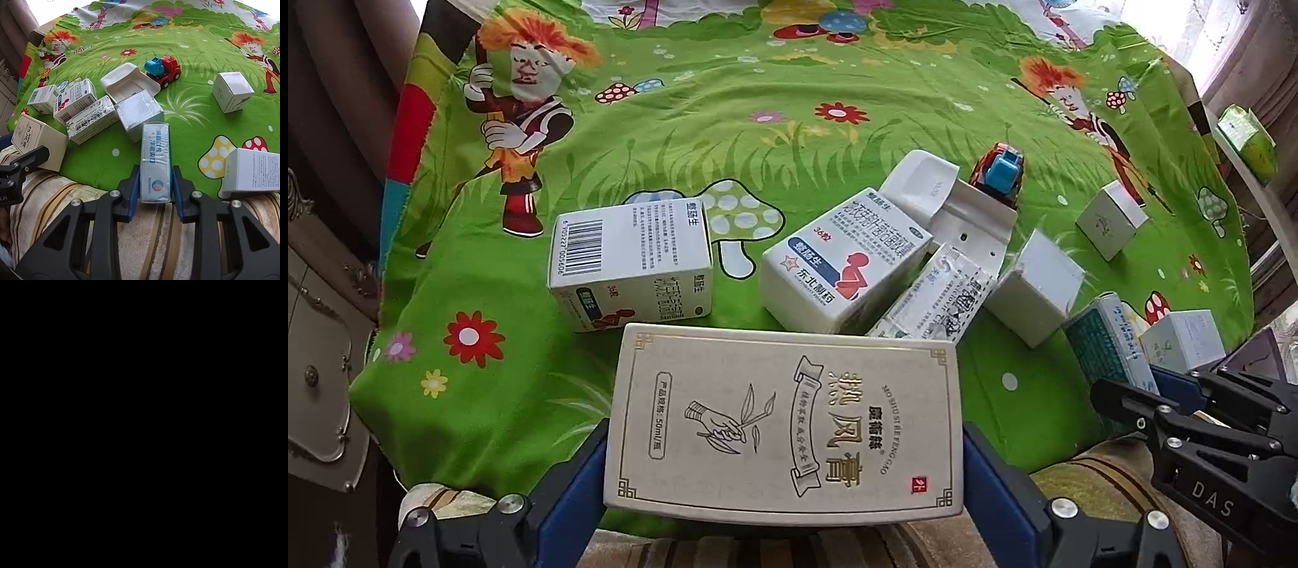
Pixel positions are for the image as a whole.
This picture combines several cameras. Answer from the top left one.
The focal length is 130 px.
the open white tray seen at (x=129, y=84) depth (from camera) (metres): 0.196
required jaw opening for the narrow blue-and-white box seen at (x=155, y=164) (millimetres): 25
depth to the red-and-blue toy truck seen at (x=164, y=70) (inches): 7.1
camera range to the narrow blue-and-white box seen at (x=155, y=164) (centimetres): 10.7
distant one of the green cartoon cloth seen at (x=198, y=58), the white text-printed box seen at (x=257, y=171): green cartoon cloth
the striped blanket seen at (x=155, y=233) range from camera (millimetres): 79
